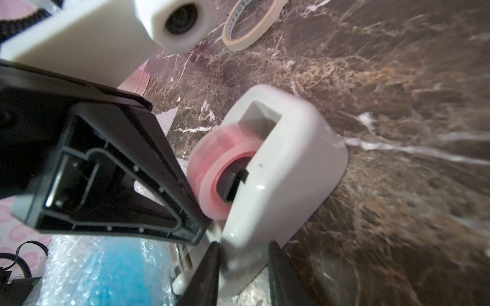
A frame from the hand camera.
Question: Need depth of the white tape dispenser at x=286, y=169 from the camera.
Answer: The depth is 7.1 cm.

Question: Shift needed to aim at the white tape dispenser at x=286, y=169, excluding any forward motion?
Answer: The offset is 1.7 cm right and 5.1 cm up.

